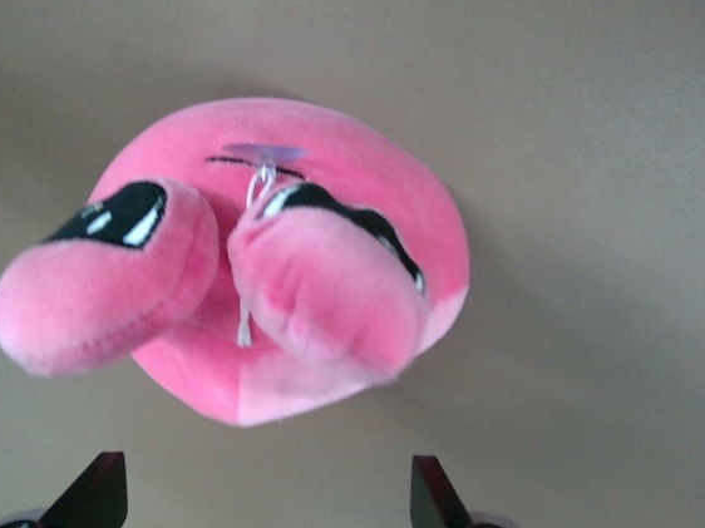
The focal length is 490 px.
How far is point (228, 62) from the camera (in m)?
0.269
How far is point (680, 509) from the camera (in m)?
0.341
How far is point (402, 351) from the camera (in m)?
0.109
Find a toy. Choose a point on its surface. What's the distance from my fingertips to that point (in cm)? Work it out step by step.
Where the fingertips would meet: at (274, 467), depth ~ 16.4 cm
Toy: at (276, 304), depth ~ 11.0 cm
Ahead = object depth - fingertip depth = 11.0 - 16.4 = -5.4 cm
Right of the fingertips ~ 0.4 cm
Down from the fingertips ~ -5.7 cm
Straight-line distance = sqrt(ahead**2 + right**2 + down**2) = sqrt((-5.4)**2 + 0.4**2 + (-5.7)**2) = 7.9 cm
